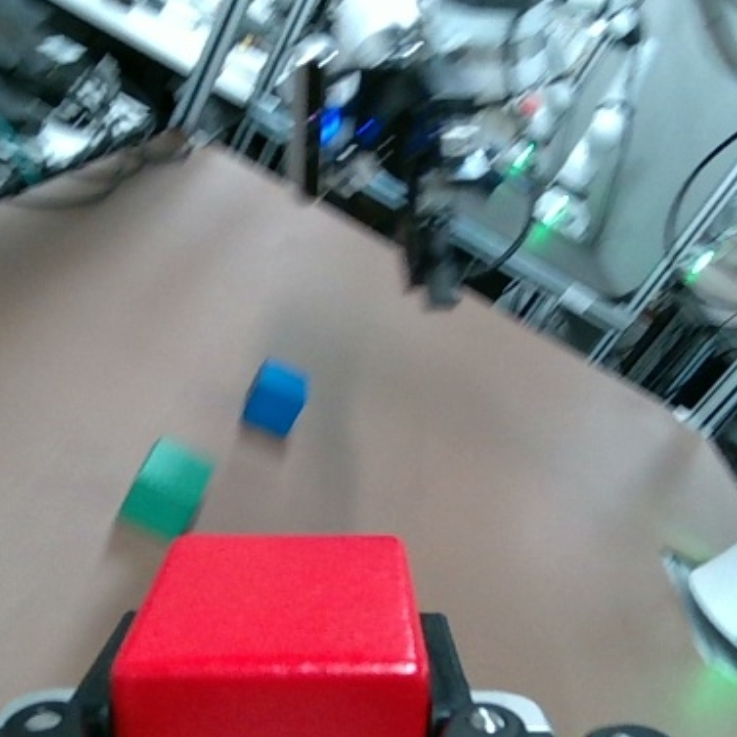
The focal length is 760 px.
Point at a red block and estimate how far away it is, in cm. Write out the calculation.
Pixel: (270, 669)
Endpoints: (112, 681), (427, 681)
Size in pixels = 427 - 112 = 315 px
Physical size: about 5.0 cm
Depth = focal length * physical size / size in pixels = 760 * 5.0 / 315 = 12.1 cm
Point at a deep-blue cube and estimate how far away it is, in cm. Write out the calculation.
Pixel: (278, 391)
Endpoints: (260, 429), (292, 366)
Size in pixels = sqrt((292 - 260)^2 + (429 - 366)^2) = 71 px
Physical size: about 7.0 cm
Depth = focal length * physical size / size in pixels = 760 * 7.0 / 71 = 74.9 cm
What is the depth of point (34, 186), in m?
0.939
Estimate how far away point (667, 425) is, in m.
1.418
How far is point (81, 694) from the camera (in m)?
0.125
